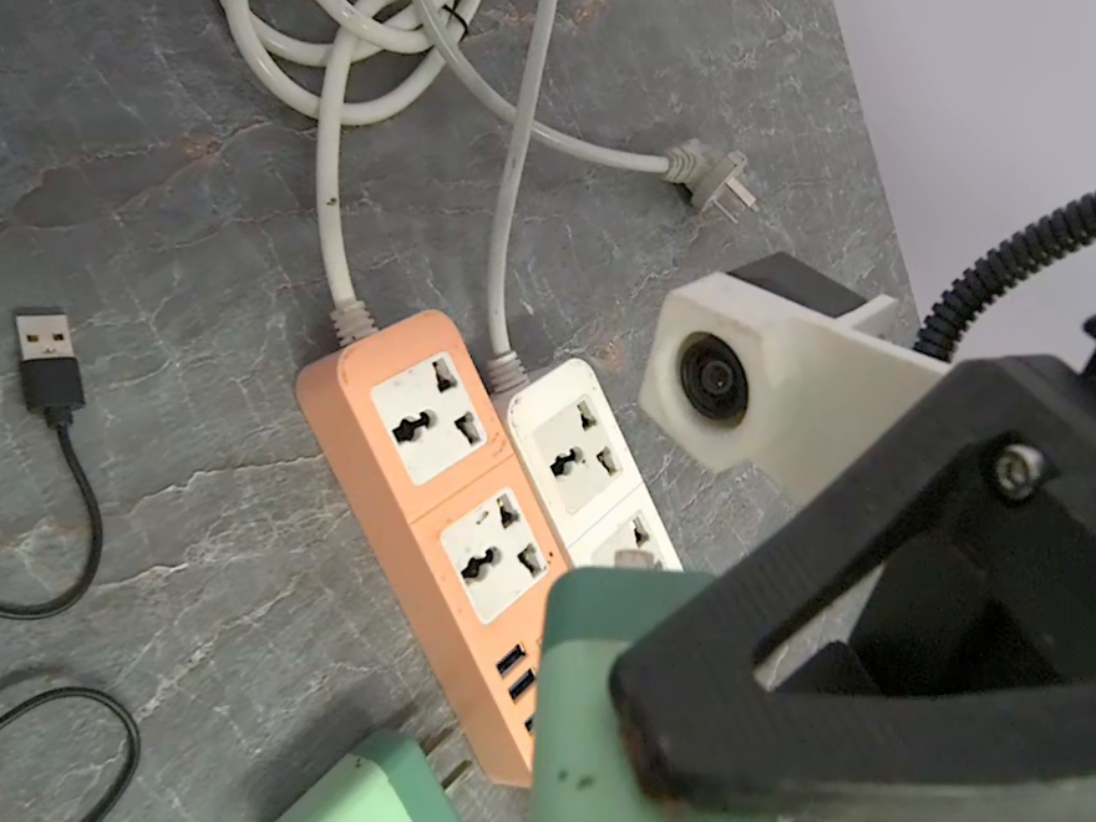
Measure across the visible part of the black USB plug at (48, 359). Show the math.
Real size: about 3.1 cm
Edge pixels: (44, 313), (56, 426)
Size in the image = sqrt((56 - 44)^2 + (426 - 313)^2) = 114 px
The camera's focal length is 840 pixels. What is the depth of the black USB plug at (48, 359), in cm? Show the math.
Distance from the camera = focal length * real size / size in the image = 840 * 3.1 / 114 = 22.8 cm
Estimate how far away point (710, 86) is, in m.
0.478
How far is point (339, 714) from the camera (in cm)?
27.4
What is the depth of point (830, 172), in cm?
55.2
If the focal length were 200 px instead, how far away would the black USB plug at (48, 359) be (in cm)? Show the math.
Distance from the camera = focal length * real size / size in the image = 200 * 3.1 / 114 = 5.4 cm
